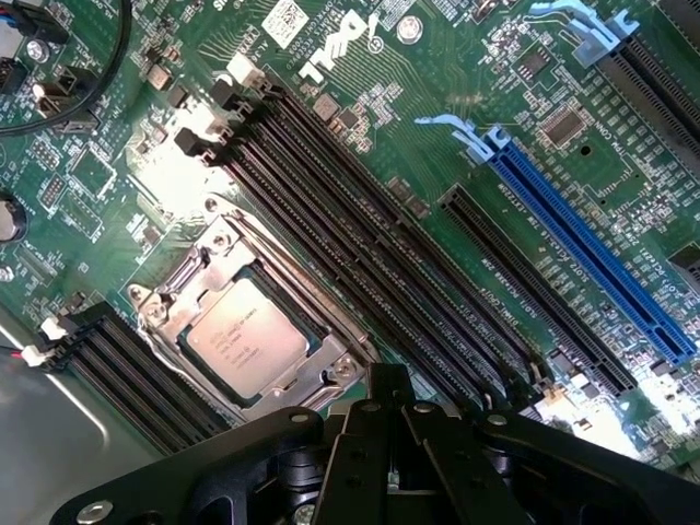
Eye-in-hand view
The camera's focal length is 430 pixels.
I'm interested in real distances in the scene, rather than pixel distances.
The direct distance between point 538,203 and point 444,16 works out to 6.5 cm.
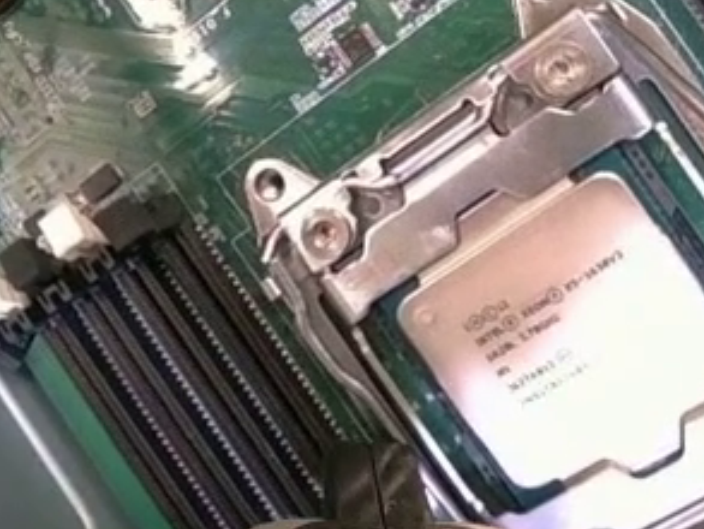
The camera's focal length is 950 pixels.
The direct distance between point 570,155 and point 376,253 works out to 3.5 cm.
